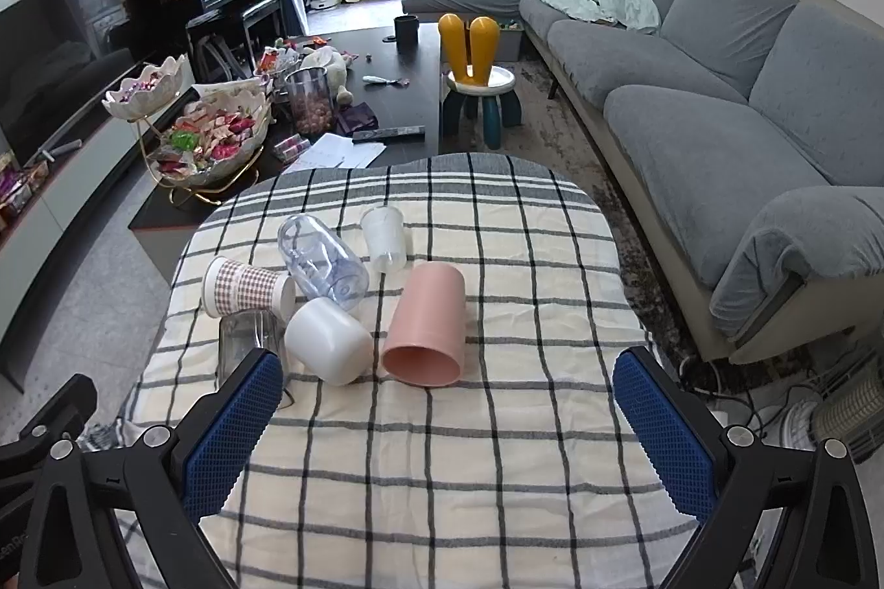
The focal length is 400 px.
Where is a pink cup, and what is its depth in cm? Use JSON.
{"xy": [418, 336], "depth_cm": 32.0}
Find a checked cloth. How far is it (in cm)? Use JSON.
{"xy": [501, 500], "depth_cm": 27.6}
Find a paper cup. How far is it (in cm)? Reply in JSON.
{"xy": [234, 287], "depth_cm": 37.2}
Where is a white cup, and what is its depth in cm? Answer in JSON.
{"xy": [325, 336], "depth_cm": 33.3}
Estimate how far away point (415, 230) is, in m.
0.503
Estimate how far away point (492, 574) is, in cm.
22.8
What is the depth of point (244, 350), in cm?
32.4
